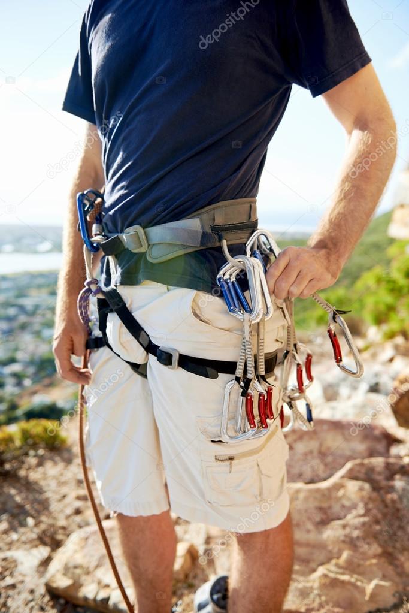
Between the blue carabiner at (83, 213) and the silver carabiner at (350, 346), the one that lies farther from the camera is the blue carabiner.
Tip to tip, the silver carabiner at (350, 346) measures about 9.4 cm.
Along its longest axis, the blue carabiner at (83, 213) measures 10.1 cm.
